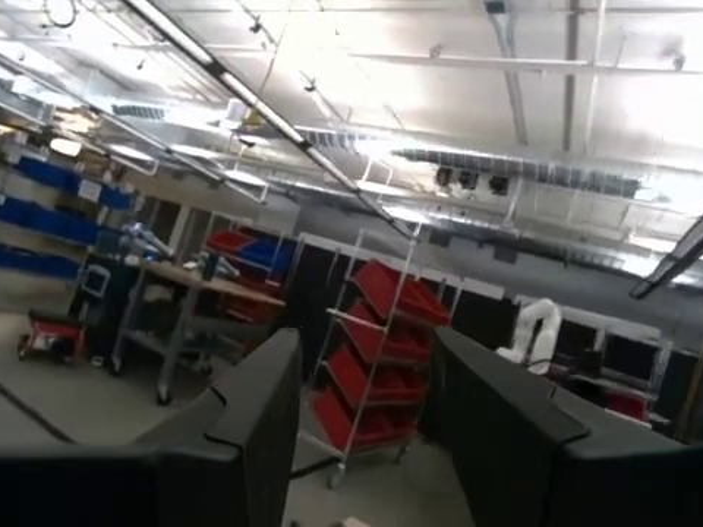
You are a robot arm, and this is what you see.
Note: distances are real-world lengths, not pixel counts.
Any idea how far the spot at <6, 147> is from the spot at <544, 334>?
around 5.33m

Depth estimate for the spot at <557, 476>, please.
around 0.06m

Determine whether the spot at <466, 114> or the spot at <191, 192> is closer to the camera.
the spot at <466, 114>

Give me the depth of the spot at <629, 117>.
around 3.51m

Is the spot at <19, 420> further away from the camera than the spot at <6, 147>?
no

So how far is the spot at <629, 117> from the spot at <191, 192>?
around 4.68m

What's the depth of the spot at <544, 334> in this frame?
around 3.15m

